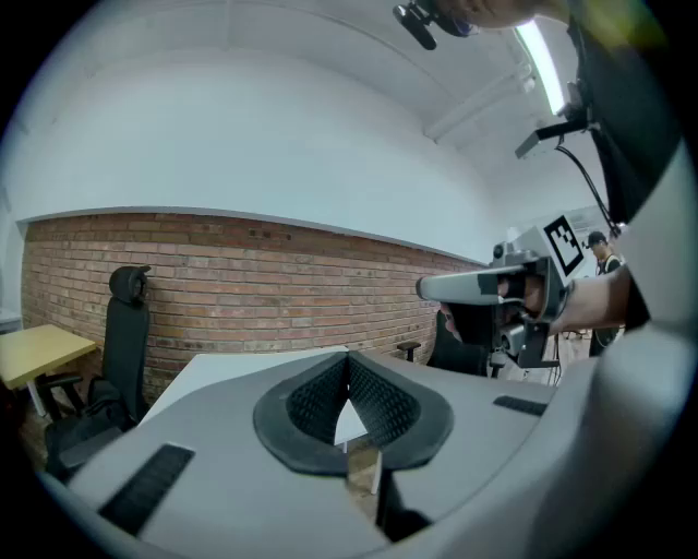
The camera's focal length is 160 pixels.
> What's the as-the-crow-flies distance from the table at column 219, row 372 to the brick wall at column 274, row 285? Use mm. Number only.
474
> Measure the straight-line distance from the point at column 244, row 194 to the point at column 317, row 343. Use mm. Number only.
849
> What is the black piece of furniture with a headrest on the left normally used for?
Sitting on
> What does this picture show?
A fisheye view from a gripper with dark textured fingers in a room with a partly brick wall, tables and office chairs, while a person on the right holds another device with a black-and-white marker.
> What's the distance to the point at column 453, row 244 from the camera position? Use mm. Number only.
1456
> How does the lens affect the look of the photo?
It is a wide fisheye view with curved lines and dark corners.
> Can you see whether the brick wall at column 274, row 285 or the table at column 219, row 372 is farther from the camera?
brick wall
